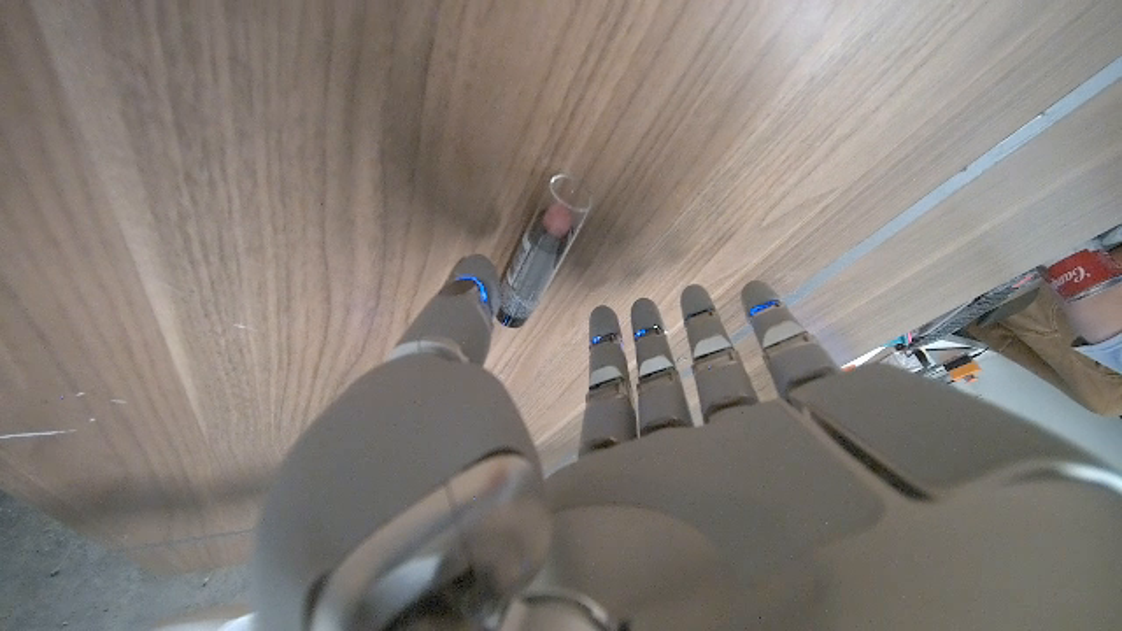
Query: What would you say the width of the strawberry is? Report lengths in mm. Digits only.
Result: strawberry not found
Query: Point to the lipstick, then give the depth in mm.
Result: (539, 251), 162 millimetres
